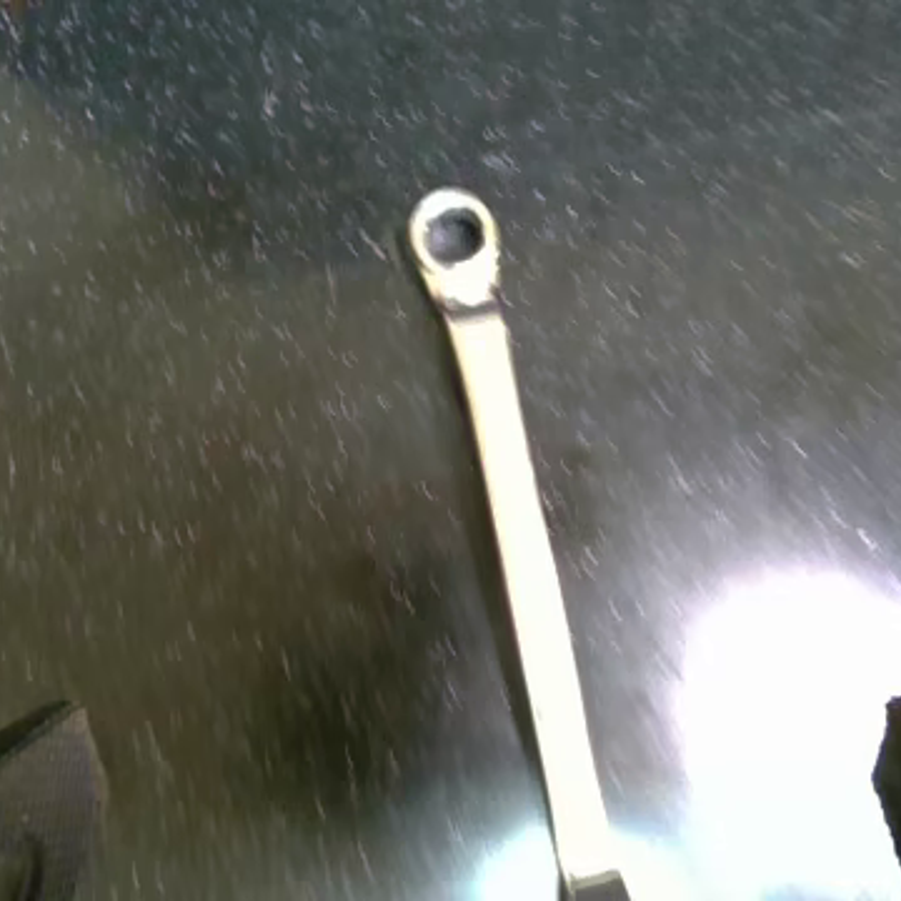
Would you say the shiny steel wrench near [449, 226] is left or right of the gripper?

Left.

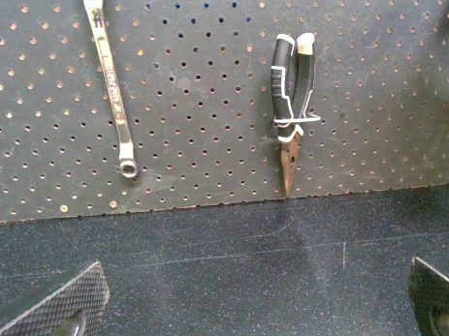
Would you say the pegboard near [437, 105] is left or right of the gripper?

Right.

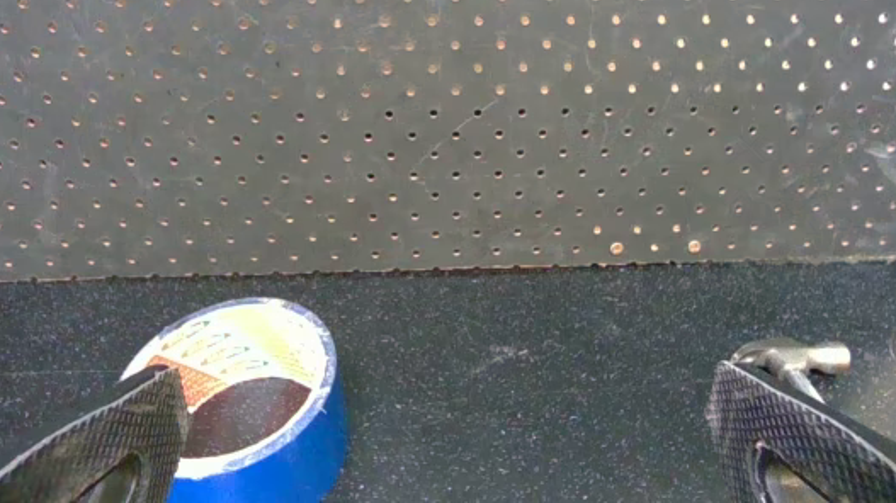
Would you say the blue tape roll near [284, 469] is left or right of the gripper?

Left.

